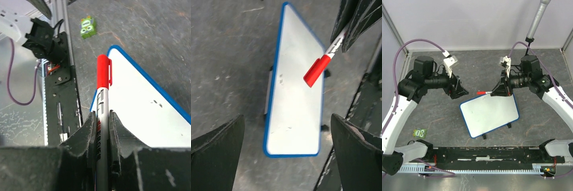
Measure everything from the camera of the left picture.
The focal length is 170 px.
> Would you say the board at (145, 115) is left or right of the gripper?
Right
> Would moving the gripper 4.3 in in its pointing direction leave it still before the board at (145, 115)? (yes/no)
No
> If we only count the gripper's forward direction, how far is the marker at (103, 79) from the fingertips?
Around 0.03 m
